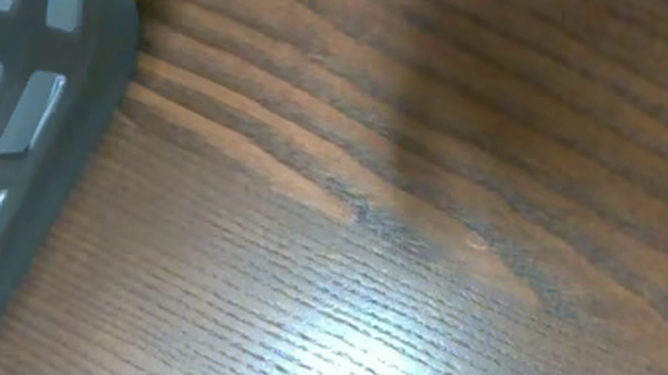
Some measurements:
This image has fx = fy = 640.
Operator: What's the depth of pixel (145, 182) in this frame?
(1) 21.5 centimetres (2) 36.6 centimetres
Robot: 1
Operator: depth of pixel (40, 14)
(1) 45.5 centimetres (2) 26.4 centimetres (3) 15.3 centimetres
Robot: 3
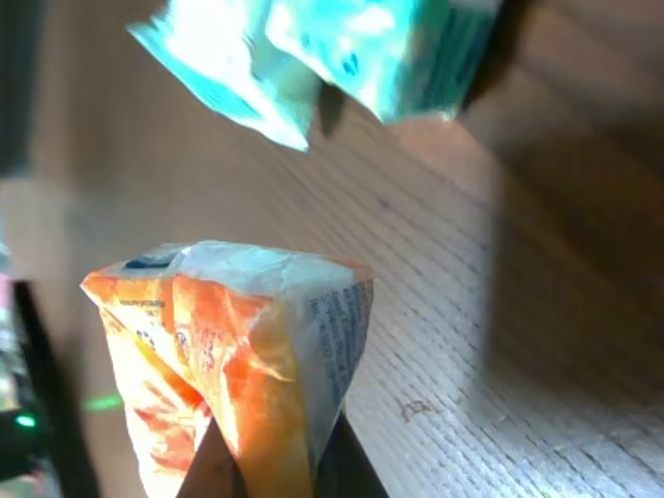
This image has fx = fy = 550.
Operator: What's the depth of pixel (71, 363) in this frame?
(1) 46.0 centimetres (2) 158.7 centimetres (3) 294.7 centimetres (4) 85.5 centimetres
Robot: 1
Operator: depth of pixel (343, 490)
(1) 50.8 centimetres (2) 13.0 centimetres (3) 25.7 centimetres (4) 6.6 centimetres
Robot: 4
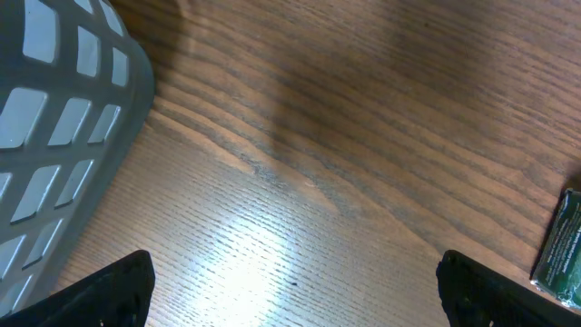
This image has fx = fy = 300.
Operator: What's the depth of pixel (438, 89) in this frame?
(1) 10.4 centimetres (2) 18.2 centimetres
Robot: 2
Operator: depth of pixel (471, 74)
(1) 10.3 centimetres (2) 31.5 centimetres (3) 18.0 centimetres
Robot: 3
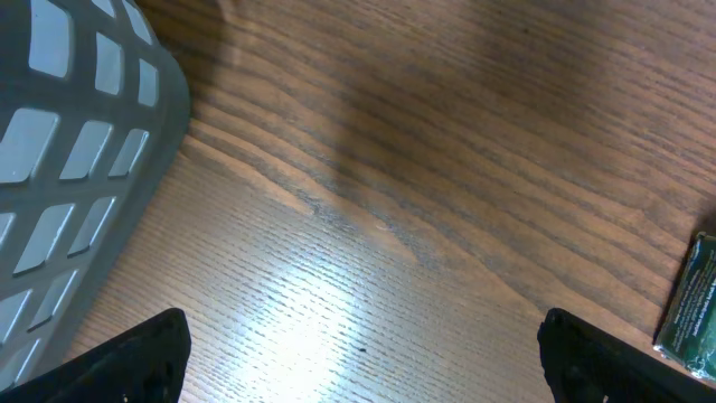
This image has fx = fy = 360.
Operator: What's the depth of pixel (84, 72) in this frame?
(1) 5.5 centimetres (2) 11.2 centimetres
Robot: 2
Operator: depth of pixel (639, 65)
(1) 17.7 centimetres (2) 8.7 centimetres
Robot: 1
